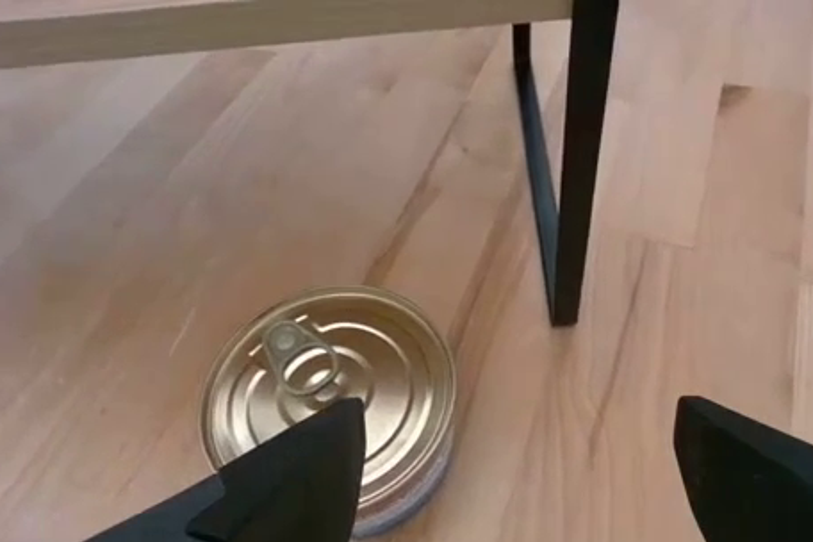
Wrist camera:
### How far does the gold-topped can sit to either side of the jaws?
Left 2.1 inches

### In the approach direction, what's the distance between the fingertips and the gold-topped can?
3.9 inches

